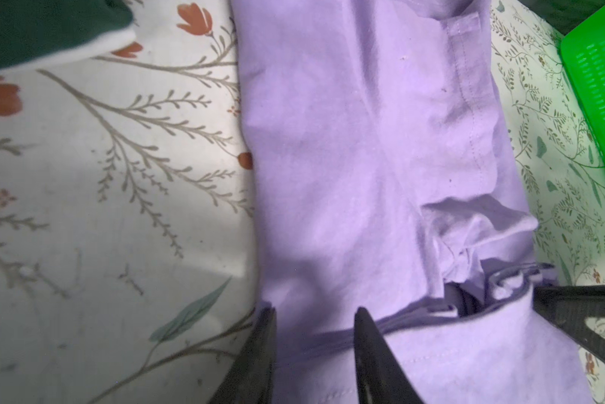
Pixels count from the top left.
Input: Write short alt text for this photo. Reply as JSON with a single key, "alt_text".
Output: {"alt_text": "Close view from a gripper of light purple fabric lying on a pale surface with a floral and leaf pattern"}
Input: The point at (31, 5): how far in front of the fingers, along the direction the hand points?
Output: 1.0 cm
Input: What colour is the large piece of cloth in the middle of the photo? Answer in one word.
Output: Purple
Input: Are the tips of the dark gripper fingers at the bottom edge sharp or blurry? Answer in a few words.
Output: Somewhat blurry
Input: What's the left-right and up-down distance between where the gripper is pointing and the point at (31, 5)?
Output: 6.5 cm to the left, 9.5 cm up
